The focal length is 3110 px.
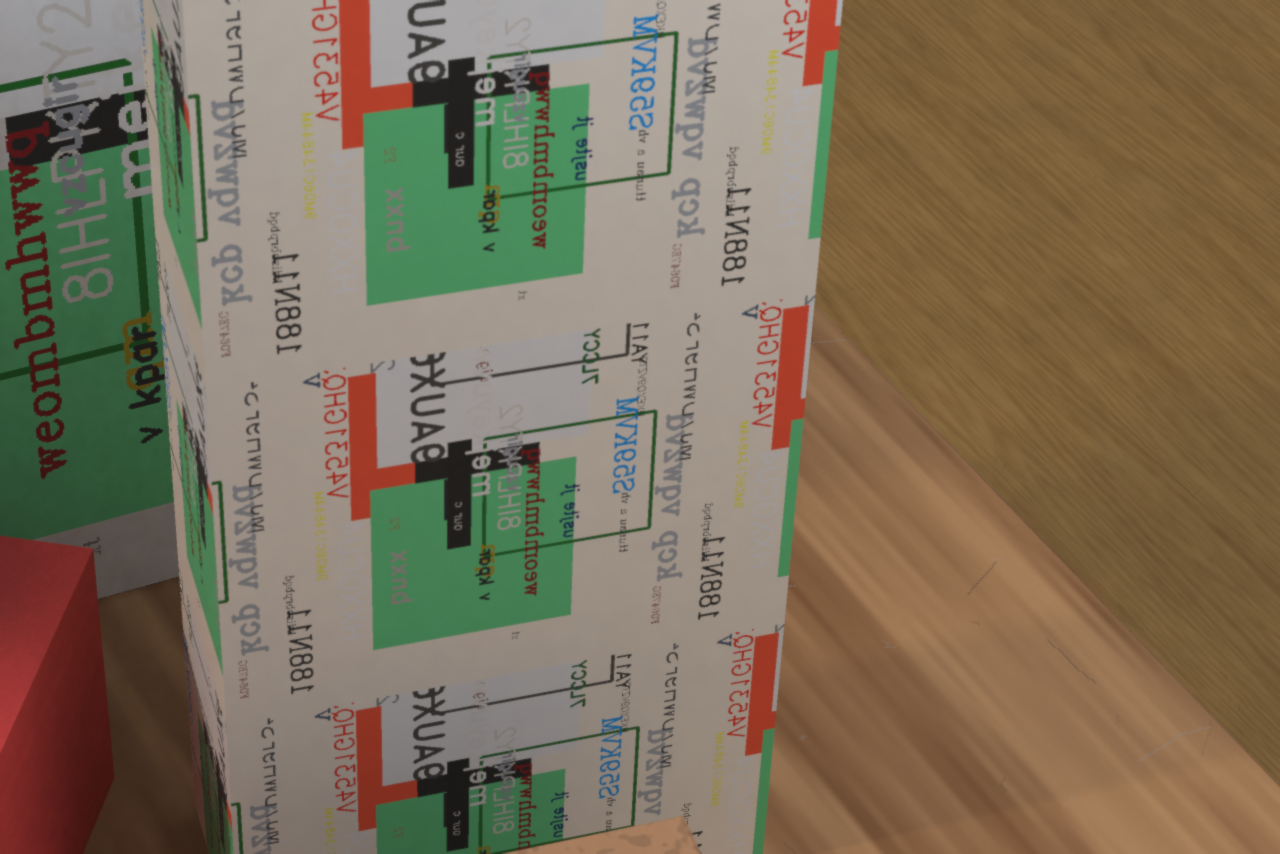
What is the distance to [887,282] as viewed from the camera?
7.274 ft

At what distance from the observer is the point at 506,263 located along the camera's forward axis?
416 millimetres

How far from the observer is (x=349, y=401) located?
0.423 meters

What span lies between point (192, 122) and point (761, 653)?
0.452 ft

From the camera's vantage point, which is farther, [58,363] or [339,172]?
[58,363]

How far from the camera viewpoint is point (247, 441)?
422 millimetres

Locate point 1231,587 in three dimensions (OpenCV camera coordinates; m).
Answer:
(0.375, 0.102, 1.976)

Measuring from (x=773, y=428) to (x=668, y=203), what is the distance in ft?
0.151

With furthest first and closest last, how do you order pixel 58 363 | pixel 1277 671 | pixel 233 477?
pixel 1277 671, pixel 58 363, pixel 233 477

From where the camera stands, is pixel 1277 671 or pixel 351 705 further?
pixel 1277 671

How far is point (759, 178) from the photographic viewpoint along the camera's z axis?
420 mm

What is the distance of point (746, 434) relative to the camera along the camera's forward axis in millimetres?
449

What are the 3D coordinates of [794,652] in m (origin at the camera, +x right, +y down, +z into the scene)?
(0.027, 0.040, 0.549)

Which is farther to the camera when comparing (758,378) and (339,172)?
(758,378)

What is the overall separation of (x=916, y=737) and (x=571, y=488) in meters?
0.115

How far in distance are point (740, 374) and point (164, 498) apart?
0.471ft

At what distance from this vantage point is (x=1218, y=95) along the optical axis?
2428mm

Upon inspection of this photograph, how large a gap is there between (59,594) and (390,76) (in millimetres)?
125

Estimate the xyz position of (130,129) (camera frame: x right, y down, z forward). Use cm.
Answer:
(-8.1, -4.7, 49.6)

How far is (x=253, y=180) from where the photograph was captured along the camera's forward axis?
1.298ft

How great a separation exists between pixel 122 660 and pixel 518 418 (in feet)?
0.446

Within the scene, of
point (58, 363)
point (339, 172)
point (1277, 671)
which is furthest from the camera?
point (1277, 671)

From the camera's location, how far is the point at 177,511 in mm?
470
